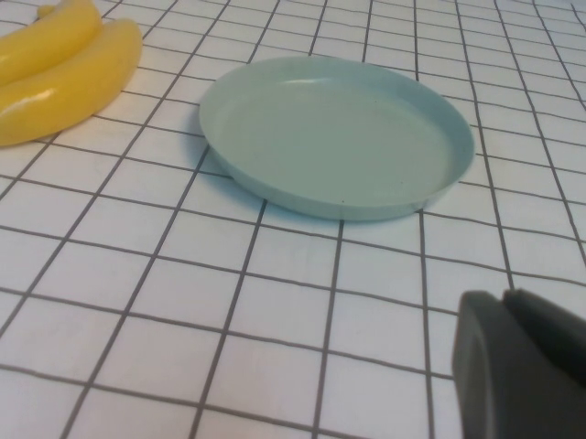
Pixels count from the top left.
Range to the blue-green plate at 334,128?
The depth is 16.4 in.
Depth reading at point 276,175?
The camera is 14.6 in from point 276,175.
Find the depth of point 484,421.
Looks like 4.0 in.
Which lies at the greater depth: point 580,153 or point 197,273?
Farther: point 580,153
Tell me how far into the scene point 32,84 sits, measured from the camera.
I'd say 14.2 in.
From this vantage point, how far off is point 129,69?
Estimated at 16.5 in.
